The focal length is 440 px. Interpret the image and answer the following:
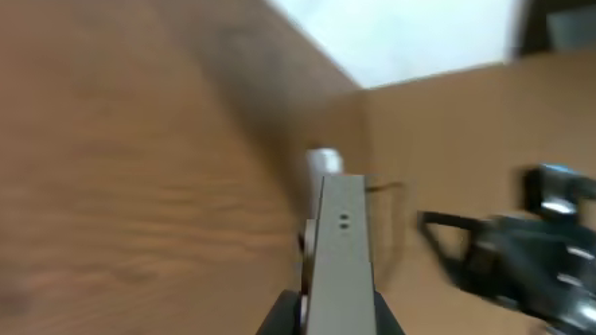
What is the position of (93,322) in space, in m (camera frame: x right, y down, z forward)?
(-0.133, 0.101, 0.297)

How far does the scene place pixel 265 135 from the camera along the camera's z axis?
570 millimetres

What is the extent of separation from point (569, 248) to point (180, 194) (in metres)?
0.312

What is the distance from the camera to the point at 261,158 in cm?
55.3

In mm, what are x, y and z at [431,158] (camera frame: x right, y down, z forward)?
(325, -23, 1044)

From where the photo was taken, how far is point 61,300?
27.8 cm

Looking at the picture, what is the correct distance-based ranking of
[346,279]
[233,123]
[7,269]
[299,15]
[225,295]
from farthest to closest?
[299,15] > [233,123] > [225,295] > [7,269] > [346,279]

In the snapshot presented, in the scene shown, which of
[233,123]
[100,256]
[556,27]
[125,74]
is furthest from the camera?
[556,27]

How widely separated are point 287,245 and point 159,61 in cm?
29.6

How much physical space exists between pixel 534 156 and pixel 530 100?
0.428ft

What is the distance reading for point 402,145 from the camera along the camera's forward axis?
3.535ft

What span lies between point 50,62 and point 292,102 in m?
0.413

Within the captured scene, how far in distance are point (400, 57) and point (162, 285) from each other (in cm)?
72.5

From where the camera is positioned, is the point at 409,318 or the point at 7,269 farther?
the point at 409,318

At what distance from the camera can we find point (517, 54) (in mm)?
971

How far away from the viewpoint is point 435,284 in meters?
1.013

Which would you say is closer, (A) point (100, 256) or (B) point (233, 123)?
(A) point (100, 256)

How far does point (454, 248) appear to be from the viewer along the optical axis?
0.399m

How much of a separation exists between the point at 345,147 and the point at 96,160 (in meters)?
0.644

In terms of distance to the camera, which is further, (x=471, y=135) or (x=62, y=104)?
(x=471, y=135)

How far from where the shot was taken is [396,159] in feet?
3.545

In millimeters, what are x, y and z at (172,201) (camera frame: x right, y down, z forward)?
(-106, 29, 386)

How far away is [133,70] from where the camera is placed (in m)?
0.361
